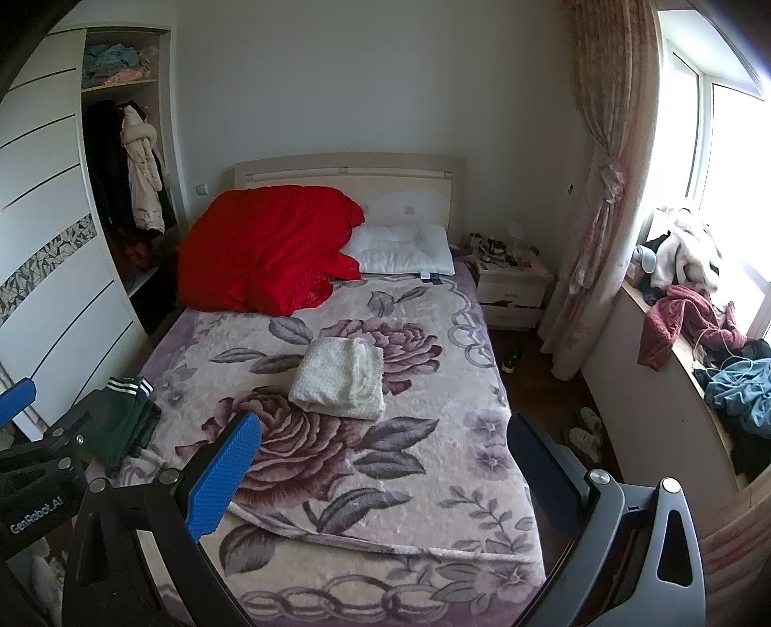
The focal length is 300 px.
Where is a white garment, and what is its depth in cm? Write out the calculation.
Pixel: (338, 379)
Endpoints: (297, 371), (381, 380)
Apparent size = √((381 − 297)² + (380 − 371)²) = 84 px
Actual size ≈ 26.3 cm
Depth = focal length × actual size ÷ apparent size = 300 × 26.3 ÷ 84 = 93.9 cm
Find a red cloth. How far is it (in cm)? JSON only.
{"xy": [263, 249], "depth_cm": 127.9}
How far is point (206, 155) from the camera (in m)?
1.59
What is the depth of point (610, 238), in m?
1.14
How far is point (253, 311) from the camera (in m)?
1.26
